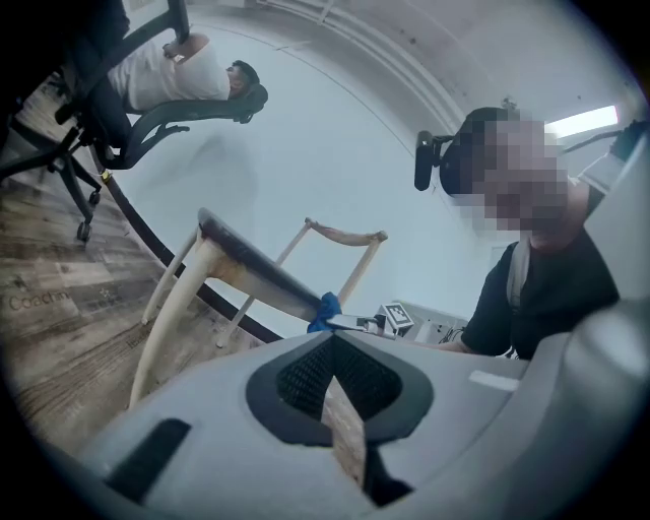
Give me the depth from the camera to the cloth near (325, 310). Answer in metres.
0.311m
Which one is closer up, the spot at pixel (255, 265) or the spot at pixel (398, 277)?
the spot at pixel (255, 265)
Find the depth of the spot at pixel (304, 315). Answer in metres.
0.309m
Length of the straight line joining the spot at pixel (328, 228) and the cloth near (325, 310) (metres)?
0.406m
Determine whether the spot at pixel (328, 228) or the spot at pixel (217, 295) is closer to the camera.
the spot at pixel (328, 228)
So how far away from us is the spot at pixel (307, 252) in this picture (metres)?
0.955m
